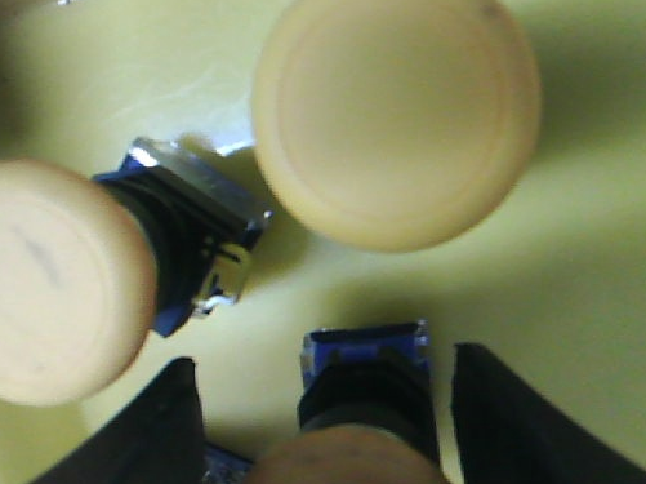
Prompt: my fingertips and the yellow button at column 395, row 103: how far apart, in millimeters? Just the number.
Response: 59

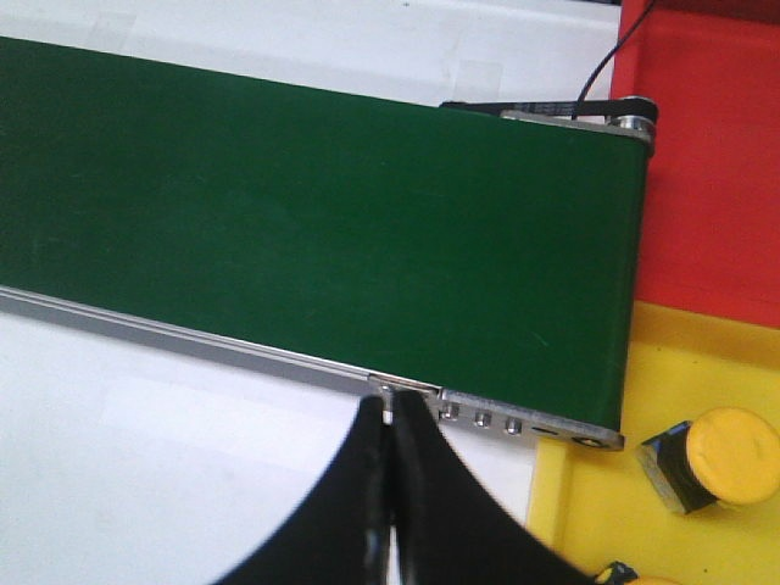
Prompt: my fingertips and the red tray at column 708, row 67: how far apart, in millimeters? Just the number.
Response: 399

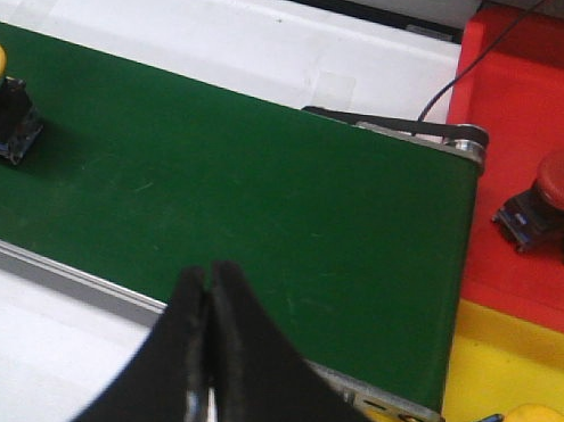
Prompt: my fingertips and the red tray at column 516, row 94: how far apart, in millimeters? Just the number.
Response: 415

